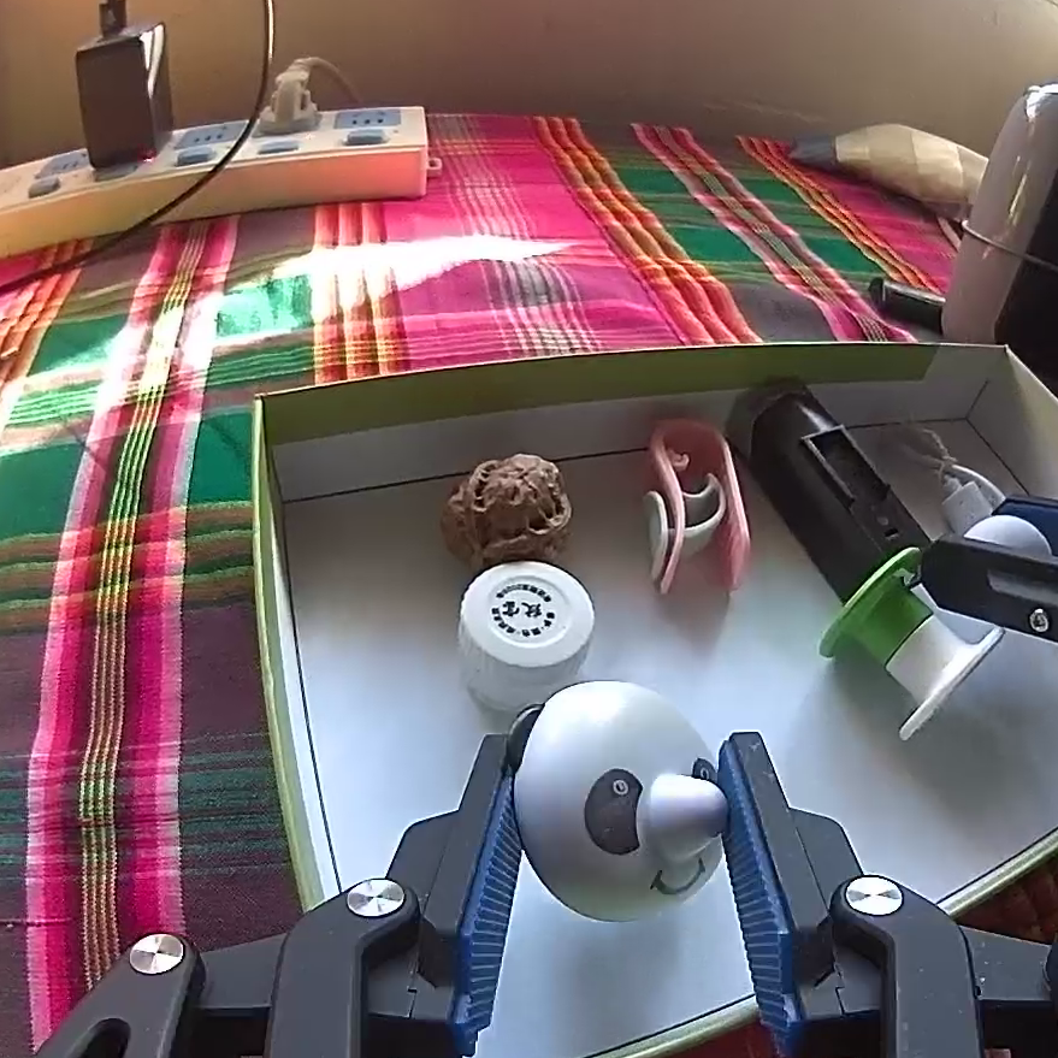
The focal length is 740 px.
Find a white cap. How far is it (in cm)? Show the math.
Position in the image: (521, 614)
Edges: (457, 636), (591, 636)
Apparent size = 591 - 457 = 134 px
Real size ~ 2.6 cm
Distance = focal length * real size / apparent size = 740 * 2.6 / 134 = 14.4 cm
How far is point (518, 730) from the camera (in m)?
0.12
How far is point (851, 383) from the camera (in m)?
0.22
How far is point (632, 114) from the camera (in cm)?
47.7
